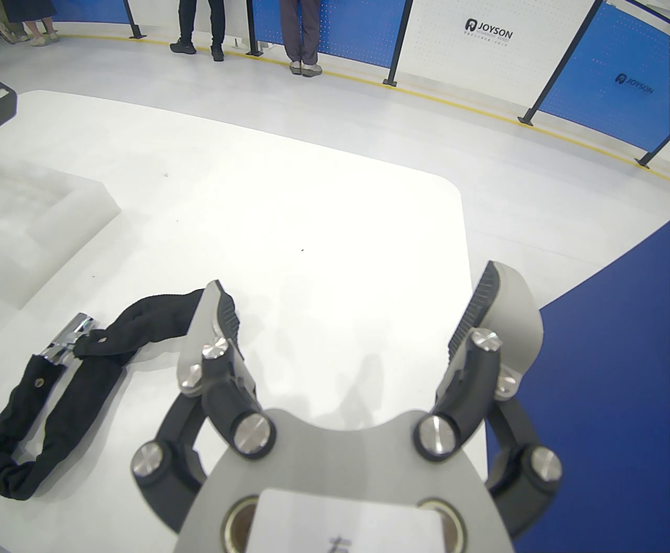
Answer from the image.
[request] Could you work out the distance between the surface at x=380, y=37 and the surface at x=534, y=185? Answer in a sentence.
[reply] I get 1.94 m.
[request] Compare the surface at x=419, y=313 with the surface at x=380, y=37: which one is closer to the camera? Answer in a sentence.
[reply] The surface at x=419, y=313 is closer.
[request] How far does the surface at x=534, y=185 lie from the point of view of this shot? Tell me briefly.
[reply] Somewhere near 1.87 m.
